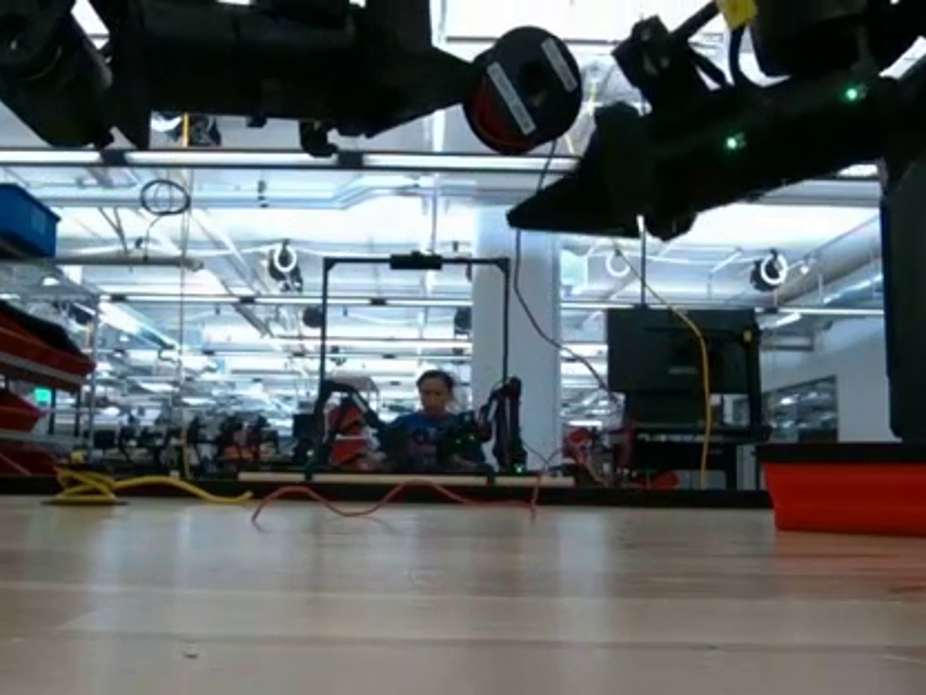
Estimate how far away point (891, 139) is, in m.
0.370
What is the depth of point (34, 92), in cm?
35.9
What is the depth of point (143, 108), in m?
0.362
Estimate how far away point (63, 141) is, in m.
0.404
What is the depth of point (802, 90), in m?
0.381
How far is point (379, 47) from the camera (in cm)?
34.2
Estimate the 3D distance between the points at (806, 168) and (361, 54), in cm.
24.6
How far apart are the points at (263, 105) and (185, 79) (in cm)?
4.1
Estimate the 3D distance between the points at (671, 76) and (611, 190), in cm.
9.1
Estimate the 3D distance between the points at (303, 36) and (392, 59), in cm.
7.3
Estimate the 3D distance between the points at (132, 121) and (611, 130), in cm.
24.1
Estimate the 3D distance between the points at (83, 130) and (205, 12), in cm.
9.4
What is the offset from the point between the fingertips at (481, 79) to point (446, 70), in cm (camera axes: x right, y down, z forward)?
-2.4, 0.5, -2.3
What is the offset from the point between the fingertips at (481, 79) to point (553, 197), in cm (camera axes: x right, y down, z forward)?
4.3, 7.6, -0.8
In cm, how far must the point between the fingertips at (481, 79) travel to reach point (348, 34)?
9.9
